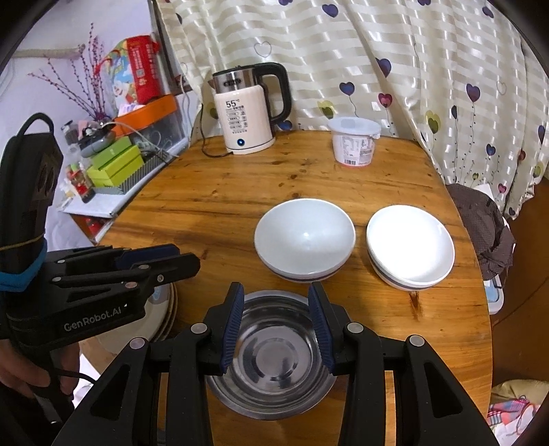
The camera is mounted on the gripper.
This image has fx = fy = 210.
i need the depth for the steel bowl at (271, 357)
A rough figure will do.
195 millimetres
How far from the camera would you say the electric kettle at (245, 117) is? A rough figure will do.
466 millimetres
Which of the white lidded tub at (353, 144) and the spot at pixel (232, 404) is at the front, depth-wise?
the spot at pixel (232, 404)
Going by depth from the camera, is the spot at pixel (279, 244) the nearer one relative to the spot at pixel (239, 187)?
yes
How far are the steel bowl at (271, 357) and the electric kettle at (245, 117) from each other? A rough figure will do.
504 millimetres
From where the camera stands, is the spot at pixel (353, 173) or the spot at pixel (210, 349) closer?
the spot at pixel (210, 349)
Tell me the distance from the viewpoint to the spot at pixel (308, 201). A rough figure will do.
261 millimetres
